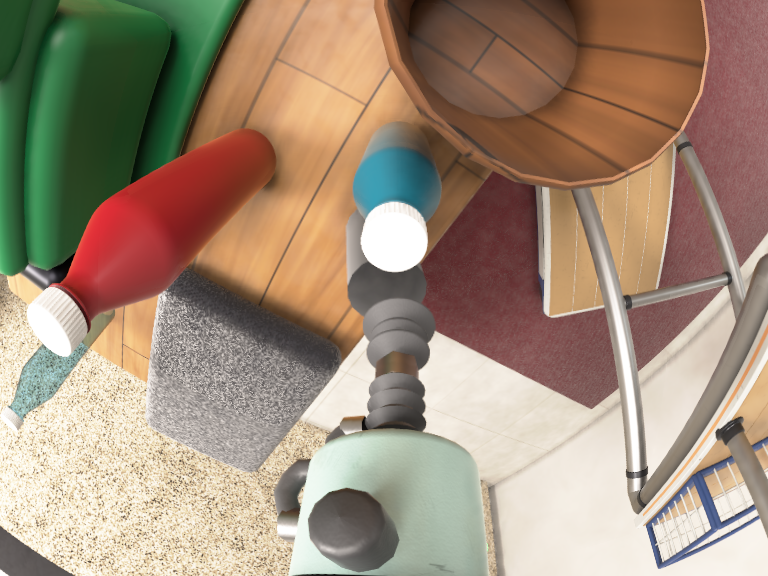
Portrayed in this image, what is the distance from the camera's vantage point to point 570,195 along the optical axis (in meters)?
0.996

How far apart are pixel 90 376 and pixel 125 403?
23.7 centimetres

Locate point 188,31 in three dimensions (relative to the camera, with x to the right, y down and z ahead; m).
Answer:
(-0.199, -0.261, 0.269)

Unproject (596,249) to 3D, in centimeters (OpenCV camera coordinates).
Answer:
(50.3, -9.1, 75.9)

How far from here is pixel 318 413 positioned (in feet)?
6.222

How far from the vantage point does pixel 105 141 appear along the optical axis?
0.832ft

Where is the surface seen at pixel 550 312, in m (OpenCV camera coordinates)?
(0.614, 0.090, 1.248)

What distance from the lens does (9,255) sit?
0.688 feet

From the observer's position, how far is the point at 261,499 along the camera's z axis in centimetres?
146.9

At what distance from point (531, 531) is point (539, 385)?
1.063 metres

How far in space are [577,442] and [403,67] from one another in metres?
2.388

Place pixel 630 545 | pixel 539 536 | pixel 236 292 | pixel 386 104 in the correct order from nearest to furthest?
pixel 386 104
pixel 236 292
pixel 630 545
pixel 539 536

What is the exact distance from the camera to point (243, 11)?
0.280m

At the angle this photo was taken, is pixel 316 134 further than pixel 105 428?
No

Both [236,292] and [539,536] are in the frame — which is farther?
[539,536]

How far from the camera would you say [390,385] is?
0.095 metres

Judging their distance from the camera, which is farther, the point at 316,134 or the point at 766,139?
the point at 766,139

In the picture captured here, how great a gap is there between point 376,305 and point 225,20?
0.346 metres

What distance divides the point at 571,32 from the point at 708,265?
165.4 cm

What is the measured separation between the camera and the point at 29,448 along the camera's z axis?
924 mm

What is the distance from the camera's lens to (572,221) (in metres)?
1.043

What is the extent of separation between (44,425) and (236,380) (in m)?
1.489

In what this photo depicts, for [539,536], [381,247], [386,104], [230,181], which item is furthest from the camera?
[539,536]
